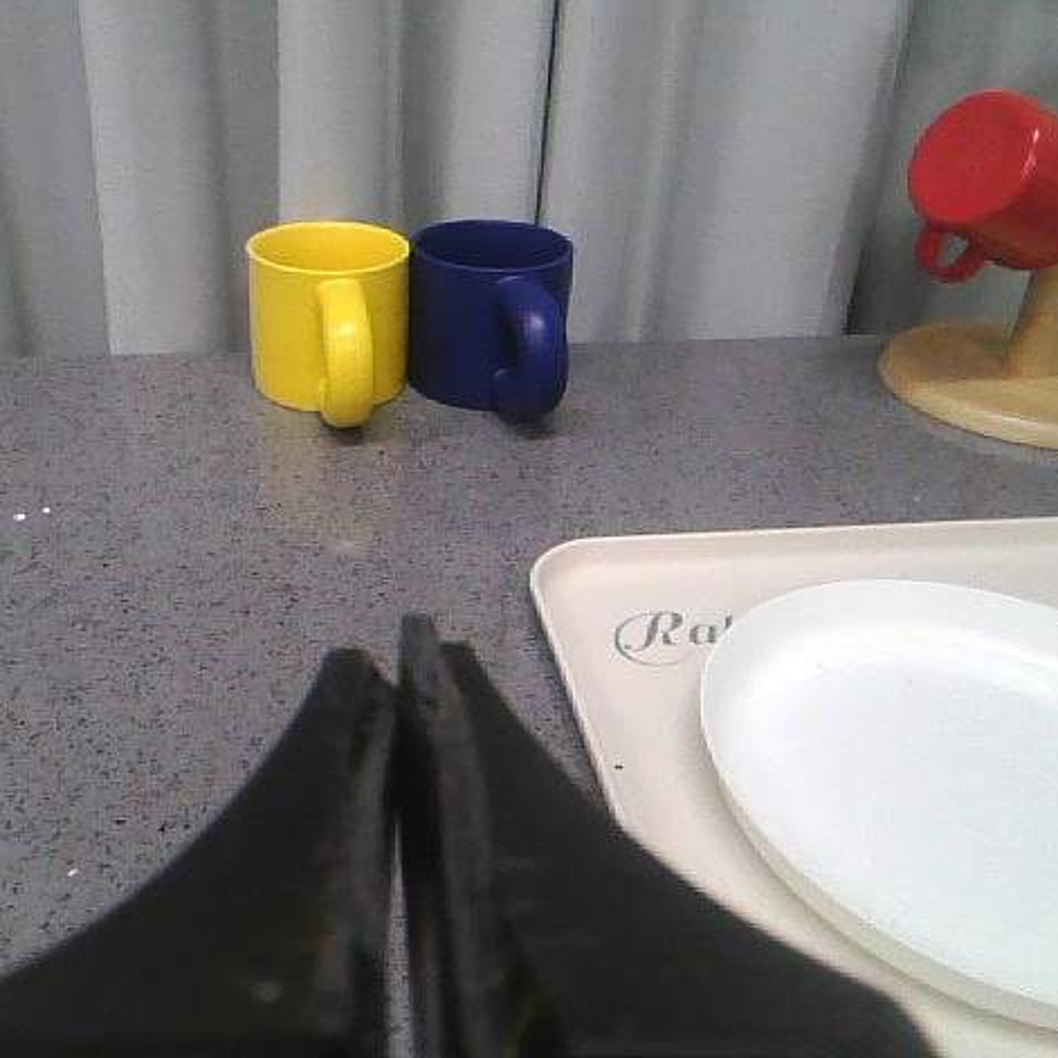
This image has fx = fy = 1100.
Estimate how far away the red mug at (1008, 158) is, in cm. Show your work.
Actual size ≈ 8.6 cm
Edge pixels: (1002, 92), (1019, 268)
Size in the image = √((1019 − 1002)² + (268 − 92)²) = 177 px
Distance = focal length × actual size / size in the image = 1100 × 8.6 / 177 = 53.4 cm
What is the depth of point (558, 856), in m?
0.076
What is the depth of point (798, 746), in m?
0.374
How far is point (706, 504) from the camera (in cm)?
51.9
